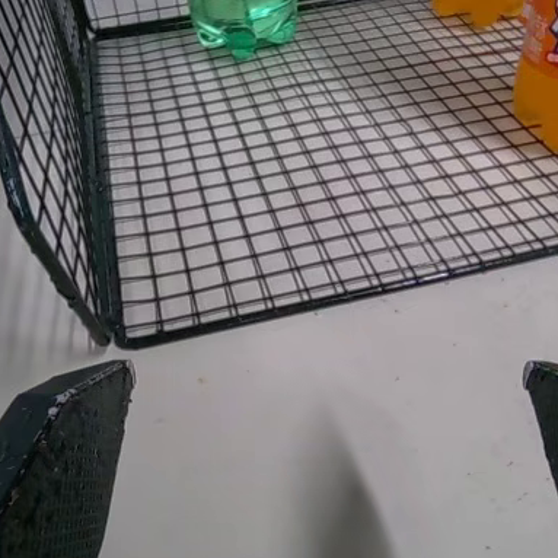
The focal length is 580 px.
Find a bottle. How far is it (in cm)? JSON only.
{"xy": [241, 18], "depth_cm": 30.5}
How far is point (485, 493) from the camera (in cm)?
14.4
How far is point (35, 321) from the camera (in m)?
0.198
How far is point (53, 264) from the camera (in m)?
0.160
